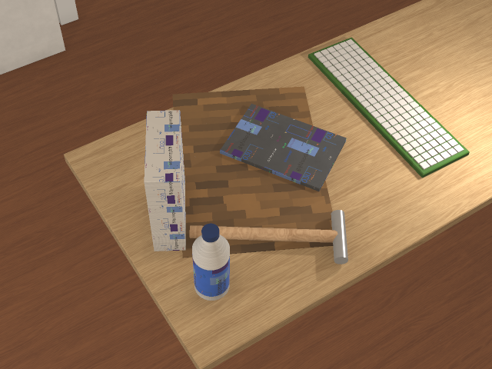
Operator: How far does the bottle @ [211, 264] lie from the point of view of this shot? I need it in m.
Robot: 1.19
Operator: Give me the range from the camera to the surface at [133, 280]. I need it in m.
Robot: 2.13
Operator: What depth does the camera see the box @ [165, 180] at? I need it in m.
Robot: 1.18
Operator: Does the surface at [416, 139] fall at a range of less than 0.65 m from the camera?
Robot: no
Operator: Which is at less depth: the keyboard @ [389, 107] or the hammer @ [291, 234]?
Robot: hammer
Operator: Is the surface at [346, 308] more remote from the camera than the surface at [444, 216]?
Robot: yes
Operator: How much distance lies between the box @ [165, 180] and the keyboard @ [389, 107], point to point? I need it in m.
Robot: 0.64
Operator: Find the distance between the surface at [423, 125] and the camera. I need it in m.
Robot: 1.55
